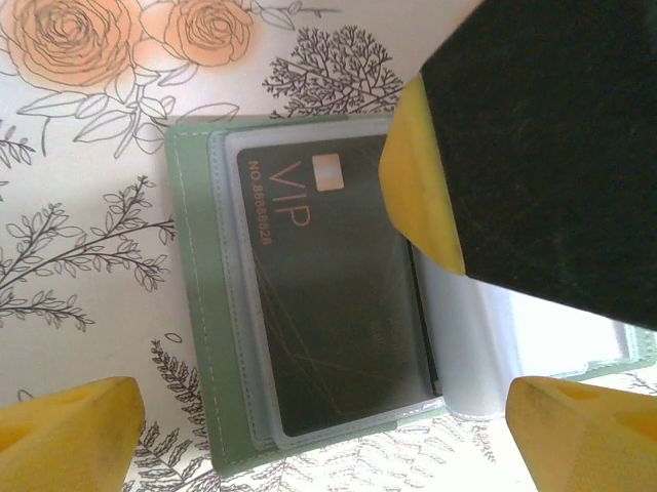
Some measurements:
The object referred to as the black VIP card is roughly 3 inches long.
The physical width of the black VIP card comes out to 2 inches.
